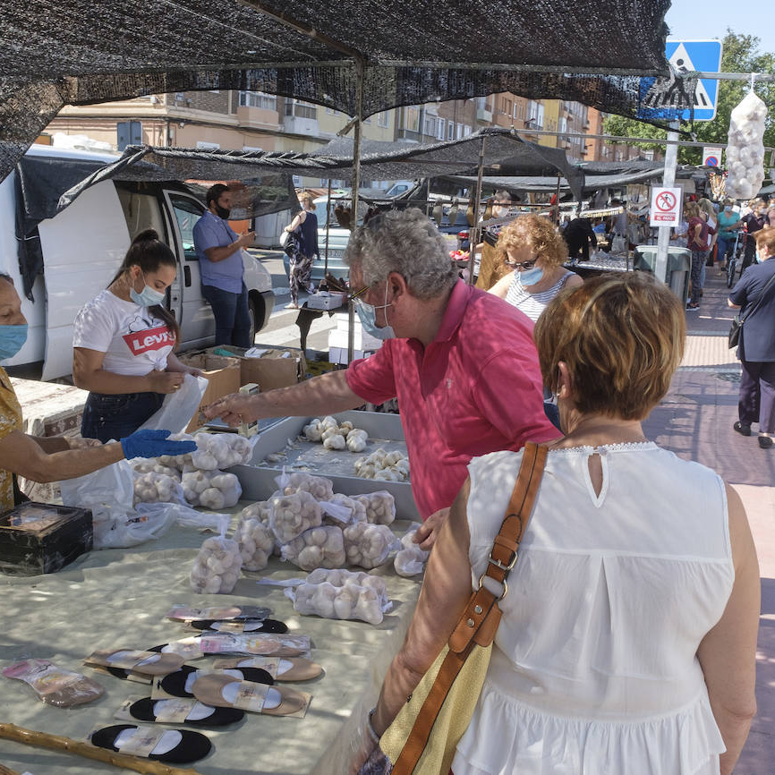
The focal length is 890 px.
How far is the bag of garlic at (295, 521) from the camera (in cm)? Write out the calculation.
Edges: (269, 526), (318, 501)
True size ≈ 18.4 cm
Apparent size = sqrt((318 - 269)^2 + (526 - 501)^2) = 55 px
Distance from the camera = focal length * true size / apparent size = 890 * 18.4 / 55 = 297.7 cm
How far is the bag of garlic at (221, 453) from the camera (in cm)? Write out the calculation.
Edges: (191, 452), (252, 456)
True size ≈ 25.0 cm
Apparent size = sqrt((252 - 191)^2 + (456 - 452)^2) = 61 px
Distance from the camera = focal length * true size / apparent size = 890 * 25.0 / 61 = 364.8 cm
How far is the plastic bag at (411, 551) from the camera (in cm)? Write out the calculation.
Edges: (415, 528), (400, 576)
True size ≈ 16.4 cm
Apparent size = sqrt((415 - 400)^2 + (576 - 528)^2) = 50 px
Distance from the camera = focal length * true size / apparent size = 890 * 16.4 / 50 = 291.9 cm
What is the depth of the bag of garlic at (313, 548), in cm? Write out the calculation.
Edges: (280, 548), (345, 548)
True size ≈ 21.3 cm
Apparent size = 345 - 280 = 65 px
Distance from the camera = focal length * true size / apparent size = 890 * 21.3 / 65 = 291.6 cm
